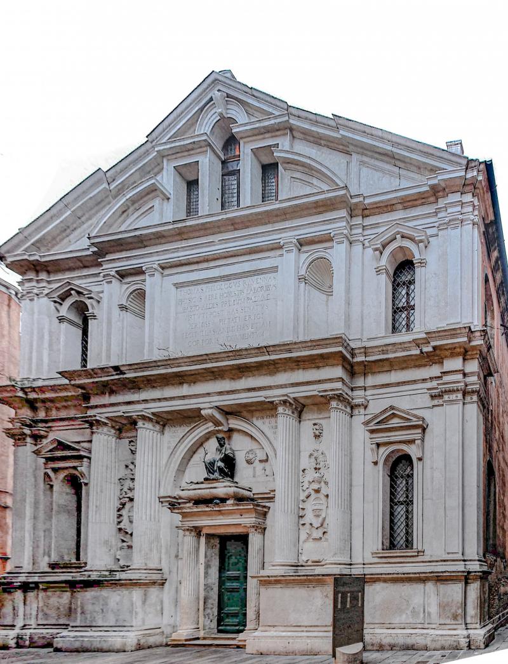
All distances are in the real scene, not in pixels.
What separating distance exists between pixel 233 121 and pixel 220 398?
7.09 metres

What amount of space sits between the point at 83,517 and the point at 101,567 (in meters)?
1.84

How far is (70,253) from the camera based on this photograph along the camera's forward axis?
2433cm

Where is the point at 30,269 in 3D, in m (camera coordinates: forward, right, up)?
(24.94, -5.98, 1.68)

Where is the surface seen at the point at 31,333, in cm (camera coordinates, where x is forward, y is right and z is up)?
(2455, -585, -5)

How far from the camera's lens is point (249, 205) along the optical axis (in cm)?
2202

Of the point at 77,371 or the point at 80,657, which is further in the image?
the point at 77,371

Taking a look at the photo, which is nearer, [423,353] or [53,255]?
[423,353]

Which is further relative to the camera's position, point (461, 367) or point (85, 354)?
point (85, 354)

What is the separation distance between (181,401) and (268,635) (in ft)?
18.6

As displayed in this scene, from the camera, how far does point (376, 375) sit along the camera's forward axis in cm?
2033

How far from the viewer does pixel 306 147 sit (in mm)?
22312

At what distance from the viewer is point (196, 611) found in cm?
2084

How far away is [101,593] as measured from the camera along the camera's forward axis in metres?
20.7

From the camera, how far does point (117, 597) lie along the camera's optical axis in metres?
20.5

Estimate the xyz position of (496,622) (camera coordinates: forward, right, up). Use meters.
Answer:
(20.16, 5.23, -6.26)

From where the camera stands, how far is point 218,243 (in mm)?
22453

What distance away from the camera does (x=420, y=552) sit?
18750mm

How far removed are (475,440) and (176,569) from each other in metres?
7.44

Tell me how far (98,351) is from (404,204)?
27.6ft

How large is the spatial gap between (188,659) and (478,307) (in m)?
9.35
